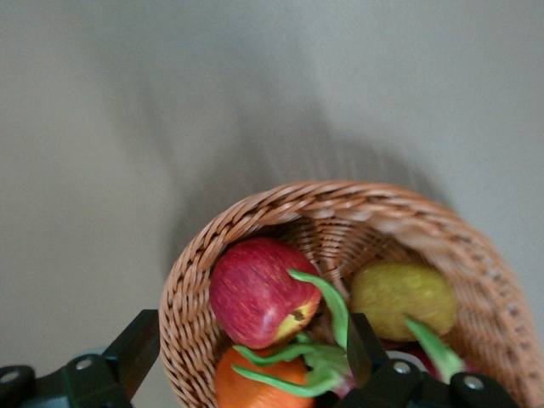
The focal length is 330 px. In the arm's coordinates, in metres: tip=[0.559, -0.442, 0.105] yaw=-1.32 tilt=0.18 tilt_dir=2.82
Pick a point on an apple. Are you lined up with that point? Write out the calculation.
Apple: pixel (261, 306)
Where the gripper would land: (262, 299)
Offset right in the picture ≈ -0.001 m
Offset up in the picture ≈ -0.004 m
Picture right, in the arm's axes = (cos(yaw), sin(yaw)) = (cos(-1.32), sin(-1.32)) = (0.248, -0.969)
Picture up, in the arm's axes = (-sin(yaw), cos(yaw)) = (0.969, 0.248)
Move = offset right × picture right + offset up × picture up = -0.001 × (0.248, -0.969) + (-0.004) × (0.969, 0.248) = (-0.004, 0.000) m
New position = tip + move = (0.559, -0.442) + (-0.004, 0.000) = (0.555, -0.442) m
Distance to move = √((-0.004)² + 0.000²) = 0.004 m
Lined up (within 0.02 m)? 0.004 < 0.02, so yes
